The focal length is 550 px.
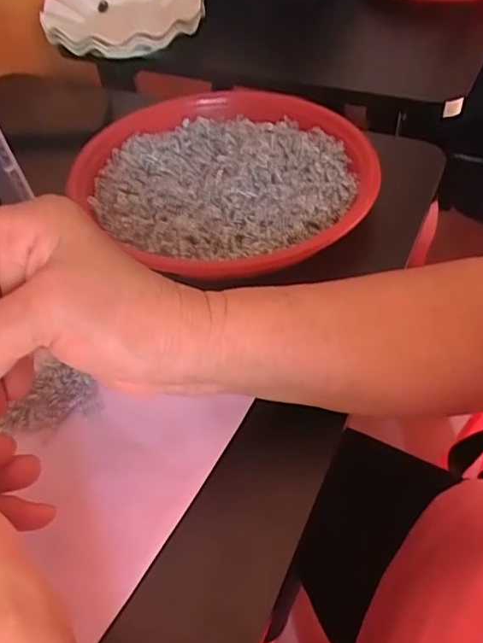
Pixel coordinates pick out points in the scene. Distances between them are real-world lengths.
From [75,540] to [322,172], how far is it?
326mm

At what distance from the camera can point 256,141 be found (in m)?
0.478

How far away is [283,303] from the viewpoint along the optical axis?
26.8 cm

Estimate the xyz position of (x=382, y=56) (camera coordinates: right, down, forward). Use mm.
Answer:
(194, -362, 804)

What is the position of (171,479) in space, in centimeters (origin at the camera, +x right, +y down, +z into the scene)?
(-3.8, 8.6, 29.2)

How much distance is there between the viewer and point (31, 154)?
0.516 metres

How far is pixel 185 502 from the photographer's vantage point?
0.926 feet

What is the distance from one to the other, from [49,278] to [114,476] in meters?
0.129

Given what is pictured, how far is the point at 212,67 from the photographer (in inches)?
25.08

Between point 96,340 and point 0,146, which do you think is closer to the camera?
point 96,340

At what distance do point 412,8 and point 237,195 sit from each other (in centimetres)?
41.9

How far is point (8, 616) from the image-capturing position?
0.168 m

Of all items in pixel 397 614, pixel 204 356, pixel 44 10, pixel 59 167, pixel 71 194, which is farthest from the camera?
pixel 44 10

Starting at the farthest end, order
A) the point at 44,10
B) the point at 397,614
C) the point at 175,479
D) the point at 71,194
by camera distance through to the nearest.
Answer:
the point at 44,10, the point at 71,194, the point at 397,614, the point at 175,479

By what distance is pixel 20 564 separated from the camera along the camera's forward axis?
0.183 m

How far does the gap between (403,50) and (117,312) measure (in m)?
0.713

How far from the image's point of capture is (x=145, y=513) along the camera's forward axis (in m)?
0.280

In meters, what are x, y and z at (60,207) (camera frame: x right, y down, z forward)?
(-0.074, -0.046, 0.230)

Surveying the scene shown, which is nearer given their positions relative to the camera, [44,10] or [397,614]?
[397,614]

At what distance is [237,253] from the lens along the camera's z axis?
401mm

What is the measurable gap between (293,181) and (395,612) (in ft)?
1.054

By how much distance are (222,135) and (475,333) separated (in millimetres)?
307

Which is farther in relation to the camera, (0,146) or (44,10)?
(44,10)
